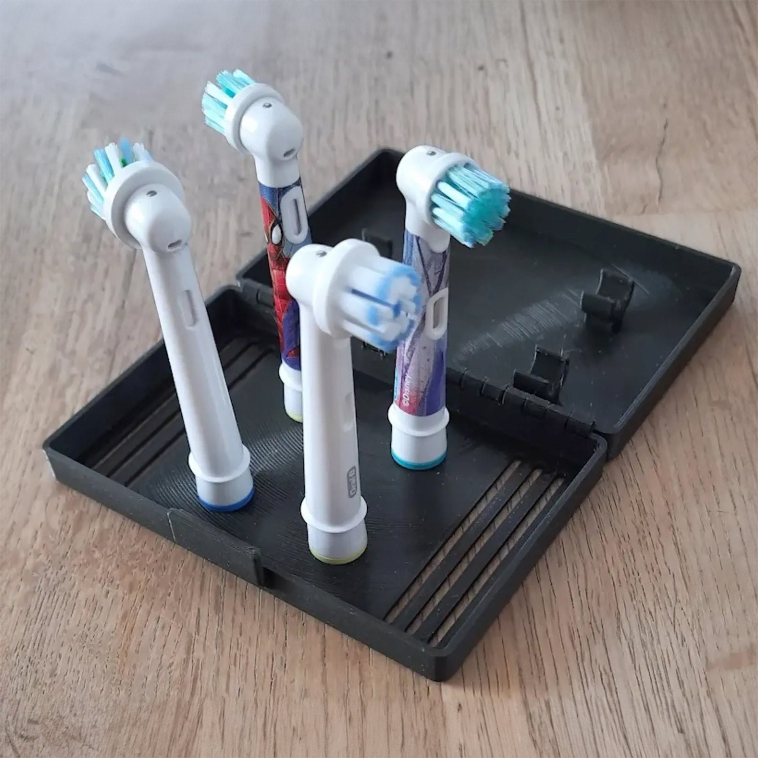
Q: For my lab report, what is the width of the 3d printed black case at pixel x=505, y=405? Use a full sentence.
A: Width-wise, the 3d printed black case at pixel x=505, y=405 comes in at 10.1 centimeters.
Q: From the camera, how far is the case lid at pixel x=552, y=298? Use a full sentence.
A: The distance from the camera to the case lid at pixel x=552, y=298 is 41.2 centimeters.
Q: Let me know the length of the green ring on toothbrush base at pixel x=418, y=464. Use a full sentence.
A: Based on the photo, the length of the green ring on toothbrush base at pixel x=418, y=464 is estimated at 1.1 centimeters.
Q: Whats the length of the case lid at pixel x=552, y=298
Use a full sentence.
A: The longest measurement of the case lid at pixel x=552, y=298 is around 10.1 centimeters.
